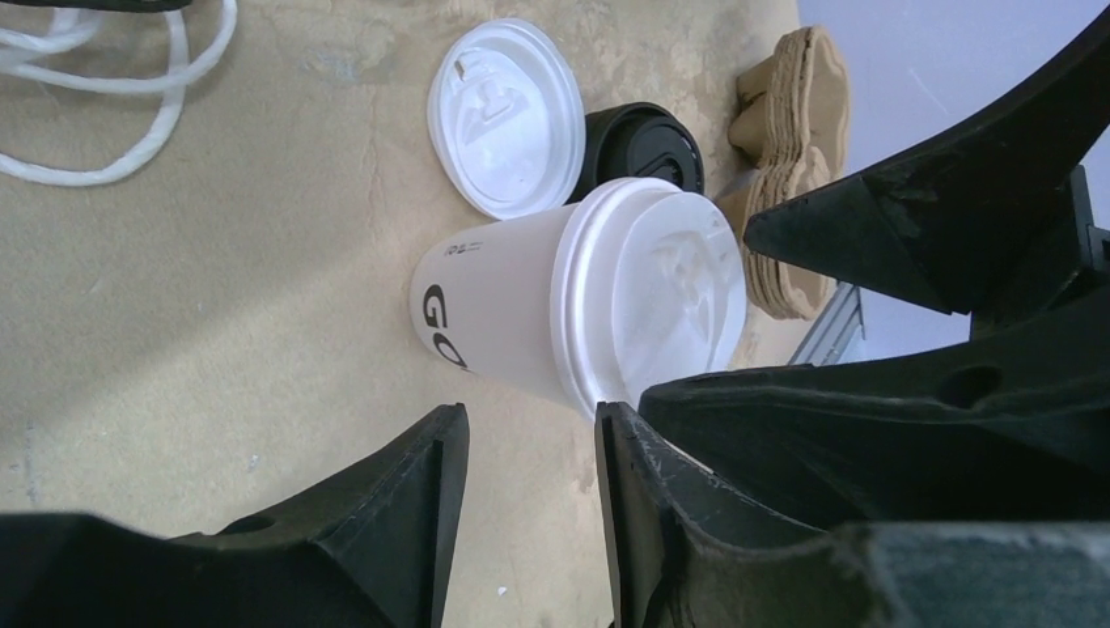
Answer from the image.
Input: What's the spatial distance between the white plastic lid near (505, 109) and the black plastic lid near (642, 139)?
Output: ~7 centimetres
